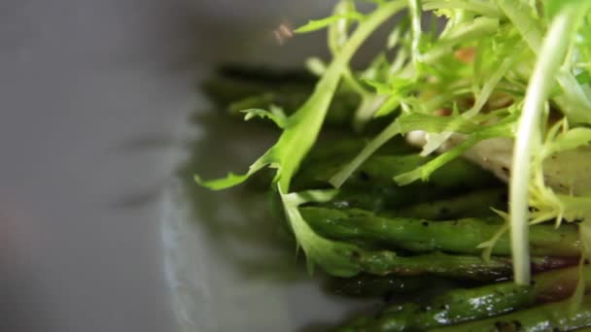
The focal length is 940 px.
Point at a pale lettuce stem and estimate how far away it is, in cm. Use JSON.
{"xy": [533, 137], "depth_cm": 24.6}
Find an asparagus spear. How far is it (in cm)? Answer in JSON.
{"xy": [434, 232], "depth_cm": 28.1}
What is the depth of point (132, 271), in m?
0.292
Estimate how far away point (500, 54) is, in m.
0.279
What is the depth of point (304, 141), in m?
0.299
